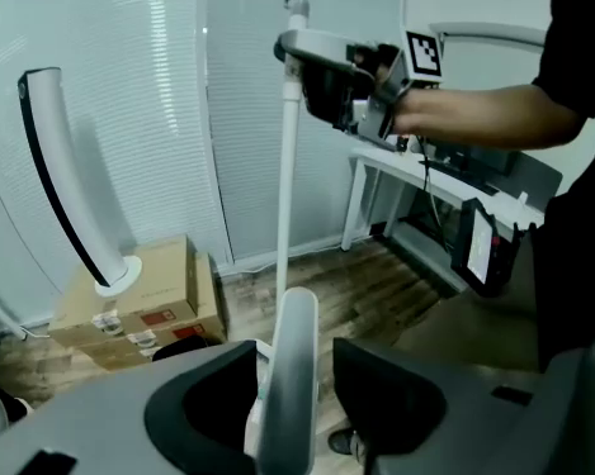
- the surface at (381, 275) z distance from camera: 4.1 ft
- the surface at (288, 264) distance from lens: 4.3 ft
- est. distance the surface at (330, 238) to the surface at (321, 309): 1.9 ft
